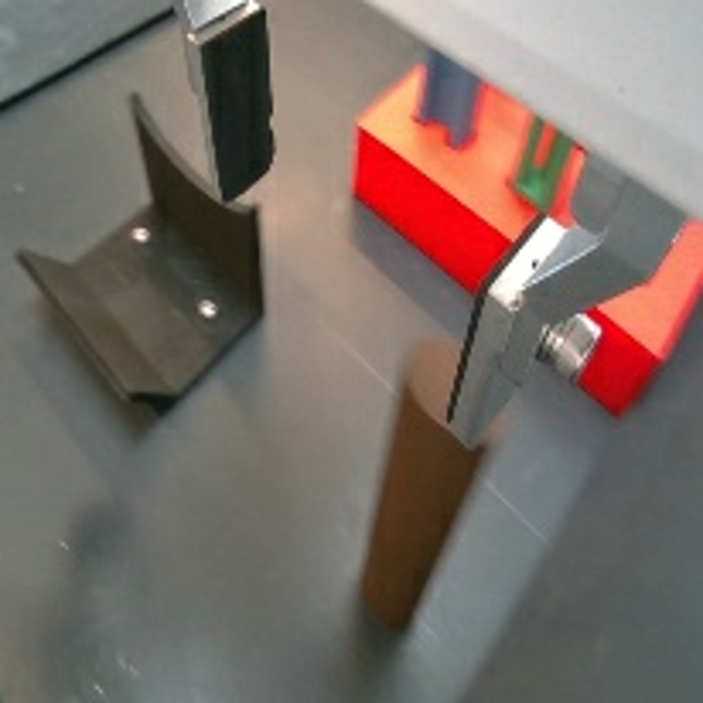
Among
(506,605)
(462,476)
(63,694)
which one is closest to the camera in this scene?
(462,476)

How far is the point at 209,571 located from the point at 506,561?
0.164 m

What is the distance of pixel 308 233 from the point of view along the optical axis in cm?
40.5

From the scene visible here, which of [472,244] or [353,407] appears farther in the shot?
[472,244]

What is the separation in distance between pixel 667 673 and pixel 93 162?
44.9 centimetres

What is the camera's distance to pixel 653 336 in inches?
12.51

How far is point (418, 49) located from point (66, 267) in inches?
14.24

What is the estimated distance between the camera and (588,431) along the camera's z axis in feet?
1.123

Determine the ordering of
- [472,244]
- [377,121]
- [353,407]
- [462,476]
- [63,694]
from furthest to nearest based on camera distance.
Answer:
1. [377,121]
2. [472,244]
3. [353,407]
4. [63,694]
5. [462,476]

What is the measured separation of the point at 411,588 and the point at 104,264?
0.270 metres

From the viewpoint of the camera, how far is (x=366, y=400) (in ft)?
1.115

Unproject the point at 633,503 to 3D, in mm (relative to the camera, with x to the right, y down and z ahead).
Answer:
(147, 60, 284)

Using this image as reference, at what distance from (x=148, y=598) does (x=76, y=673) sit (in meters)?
0.042

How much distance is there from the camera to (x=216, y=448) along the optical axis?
1.036 ft

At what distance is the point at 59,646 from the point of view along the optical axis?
10.11 inches

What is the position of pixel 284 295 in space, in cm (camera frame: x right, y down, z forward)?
(-4.7, -3.0, 37.5)

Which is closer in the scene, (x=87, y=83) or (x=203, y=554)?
(x=203, y=554)

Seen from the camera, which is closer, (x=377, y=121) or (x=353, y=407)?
(x=353, y=407)

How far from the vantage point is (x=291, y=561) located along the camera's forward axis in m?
0.288

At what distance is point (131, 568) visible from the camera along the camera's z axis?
0.912 feet

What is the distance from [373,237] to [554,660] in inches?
9.83

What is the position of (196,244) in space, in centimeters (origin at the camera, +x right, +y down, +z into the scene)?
(-11.0, -5.7, 37.4)

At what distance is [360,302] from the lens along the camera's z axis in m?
0.377
